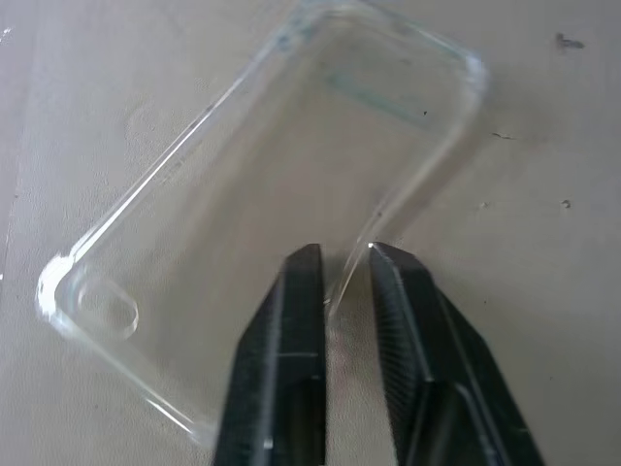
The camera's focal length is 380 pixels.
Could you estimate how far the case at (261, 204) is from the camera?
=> It's 11.0 centimetres away.
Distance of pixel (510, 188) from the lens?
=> That's 10.4 centimetres.
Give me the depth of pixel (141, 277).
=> I'd say 10.7 centimetres.
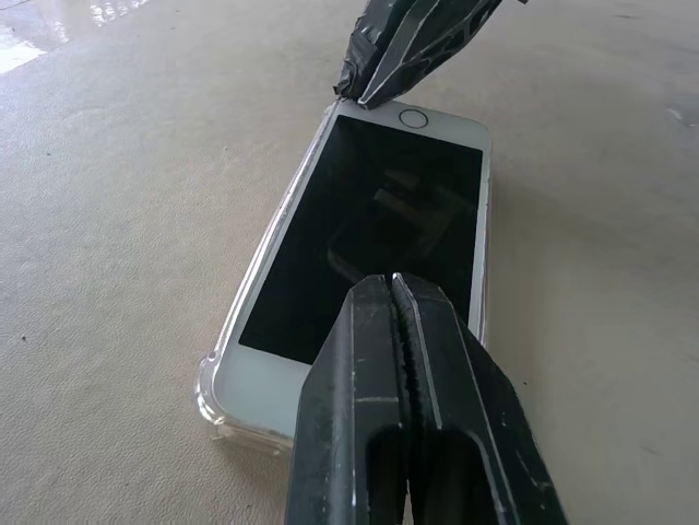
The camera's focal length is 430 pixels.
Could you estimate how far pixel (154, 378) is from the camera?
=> It's 9.7 centimetres away.
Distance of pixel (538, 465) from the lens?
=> That's 5.4 centimetres.
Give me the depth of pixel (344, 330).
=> I'd say 7.6 centimetres.
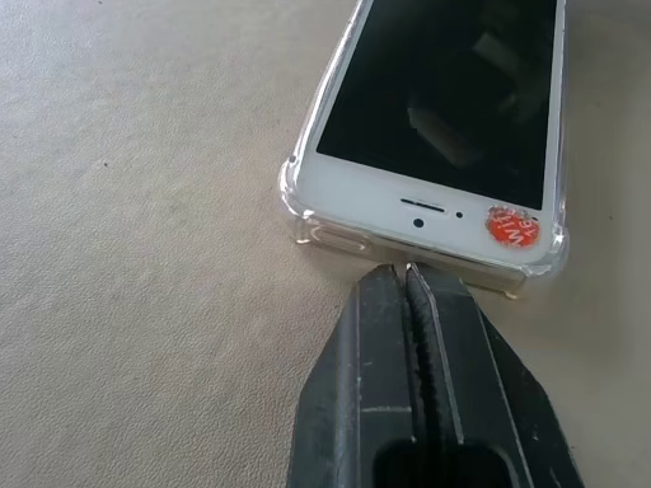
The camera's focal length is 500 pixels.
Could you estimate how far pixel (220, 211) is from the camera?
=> It's 11.3 centimetres away.
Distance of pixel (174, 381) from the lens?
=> That's 9.2 centimetres.
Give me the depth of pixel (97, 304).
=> I'd say 10.0 centimetres.
